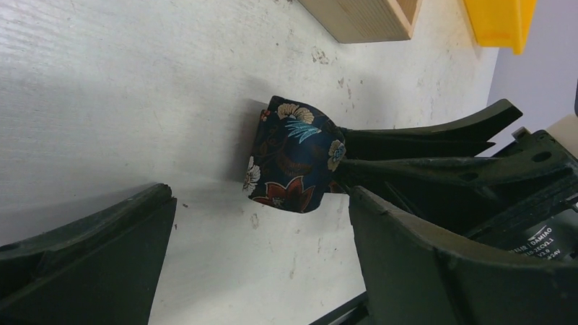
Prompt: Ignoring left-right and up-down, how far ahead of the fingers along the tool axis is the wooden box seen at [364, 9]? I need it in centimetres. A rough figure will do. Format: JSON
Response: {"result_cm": 10}

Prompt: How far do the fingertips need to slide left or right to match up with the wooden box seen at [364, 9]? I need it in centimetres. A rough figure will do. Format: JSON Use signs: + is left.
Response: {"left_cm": -6}

